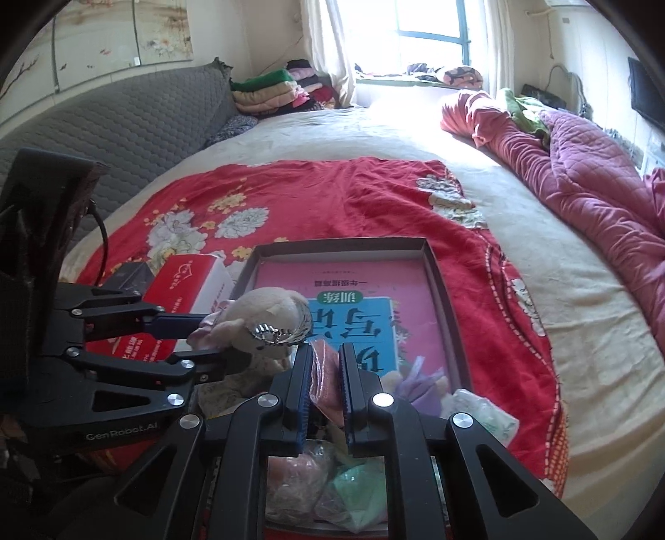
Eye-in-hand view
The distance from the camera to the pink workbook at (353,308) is 27.6 centimeters.
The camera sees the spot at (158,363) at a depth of 10.1 centimeters.
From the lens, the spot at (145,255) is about 43.0 centimeters away.
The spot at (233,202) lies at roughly 52.2 centimeters from the camera.
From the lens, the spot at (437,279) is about 26.2 centimeters away.
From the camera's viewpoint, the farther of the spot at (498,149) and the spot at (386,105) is the spot at (386,105).
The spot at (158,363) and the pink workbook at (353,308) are 20.7 centimeters apart.
